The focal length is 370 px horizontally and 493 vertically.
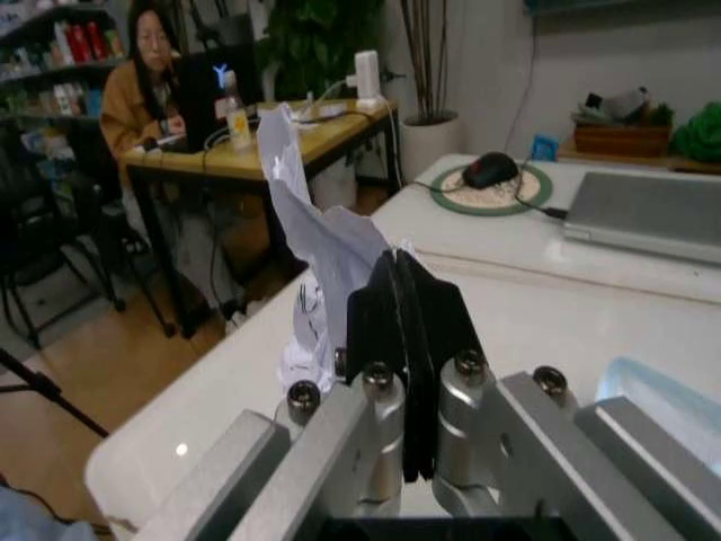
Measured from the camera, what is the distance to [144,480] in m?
0.326

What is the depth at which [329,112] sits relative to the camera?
1.404 m

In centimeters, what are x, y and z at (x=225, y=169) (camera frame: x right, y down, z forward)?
(-42.1, -24.9, 116.2)

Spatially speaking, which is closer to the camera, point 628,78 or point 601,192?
point 601,192

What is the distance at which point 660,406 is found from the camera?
0.287 m

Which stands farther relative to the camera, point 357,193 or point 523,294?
point 357,193

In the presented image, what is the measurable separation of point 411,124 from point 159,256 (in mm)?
1513

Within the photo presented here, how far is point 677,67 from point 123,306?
3010 mm

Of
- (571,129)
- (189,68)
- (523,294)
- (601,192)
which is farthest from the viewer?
(571,129)

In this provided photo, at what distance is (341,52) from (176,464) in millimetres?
2229

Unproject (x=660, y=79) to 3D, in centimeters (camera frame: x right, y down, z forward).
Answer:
(145.7, -69.9, 173.0)

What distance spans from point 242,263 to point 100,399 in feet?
3.095

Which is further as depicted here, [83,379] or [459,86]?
[459,86]

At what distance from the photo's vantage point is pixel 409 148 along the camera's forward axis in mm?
2160

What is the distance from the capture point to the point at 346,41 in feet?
7.403

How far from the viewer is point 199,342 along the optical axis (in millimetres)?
1806

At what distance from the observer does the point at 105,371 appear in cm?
173.7

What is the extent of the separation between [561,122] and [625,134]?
1.401ft

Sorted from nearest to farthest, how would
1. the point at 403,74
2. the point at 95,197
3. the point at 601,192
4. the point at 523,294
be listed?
the point at 523,294 → the point at 601,192 → the point at 95,197 → the point at 403,74

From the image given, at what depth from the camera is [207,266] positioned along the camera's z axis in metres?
1.674

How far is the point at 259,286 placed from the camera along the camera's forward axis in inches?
84.62

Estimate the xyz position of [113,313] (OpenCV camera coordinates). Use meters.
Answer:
(-1.419, 0.175, 2.097)

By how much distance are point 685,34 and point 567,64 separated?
47.1 centimetres
